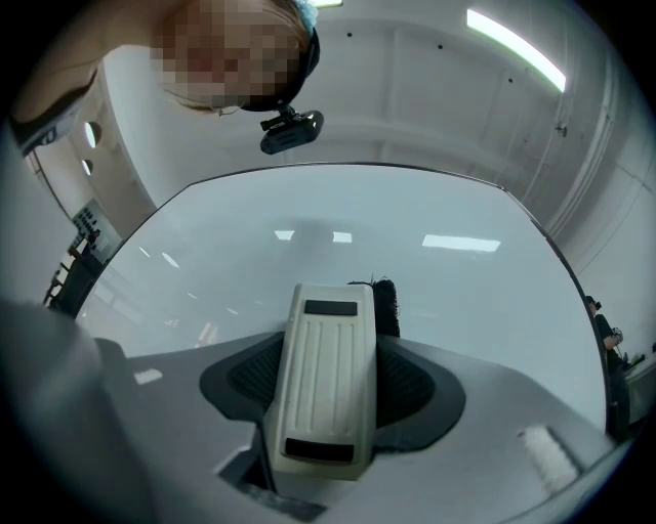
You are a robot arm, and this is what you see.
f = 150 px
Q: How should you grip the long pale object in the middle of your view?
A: Close your jaws gently on its long sides and keep it level as you lift it.
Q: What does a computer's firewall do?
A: Filters network traffic
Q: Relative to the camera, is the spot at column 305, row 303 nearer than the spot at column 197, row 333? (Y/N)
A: Y.
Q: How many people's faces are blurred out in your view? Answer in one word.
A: One
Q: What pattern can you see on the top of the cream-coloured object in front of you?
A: It has straight raised ridges or grooves running along its length.
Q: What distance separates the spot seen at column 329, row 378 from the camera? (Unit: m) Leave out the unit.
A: 0.065
